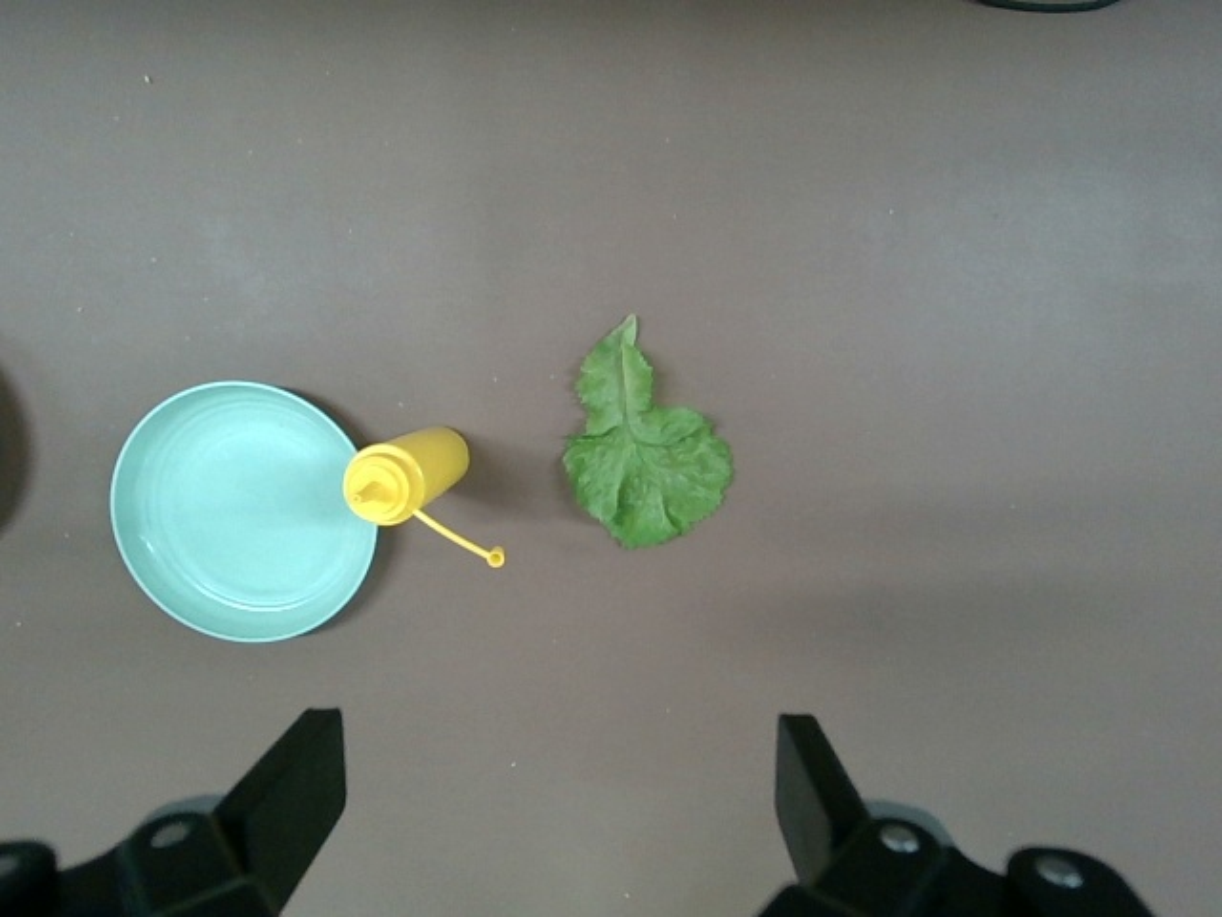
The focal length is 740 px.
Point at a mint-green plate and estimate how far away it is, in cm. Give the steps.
Location: (239, 535)
Edge pixels: (206, 384), (273, 639)
Size in the image = sqrt((273 - 206)^2 + (639 - 384)^2) = 264 px
Real size: about 19.7 cm
Depth = focal length * real size / size in the image = 740 * 19.7 / 264 = 55.2 cm
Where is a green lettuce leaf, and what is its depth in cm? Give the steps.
Location: (652, 469)
Edge pixels: (580, 372), (690, 525)
Size in the image = sqrt((690 - 580)^2 + (525 - 372)^2) = 188 px
Real size: about 14.3 cm
Depth = focal length * real size / size in the image = 740 * 14.3 / 188 = 56.3 cm
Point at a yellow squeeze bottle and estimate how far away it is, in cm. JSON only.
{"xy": [392, 478], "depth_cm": 41.2}
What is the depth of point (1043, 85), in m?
0.526
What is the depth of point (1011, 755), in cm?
59.7
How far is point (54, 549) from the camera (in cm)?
57.5
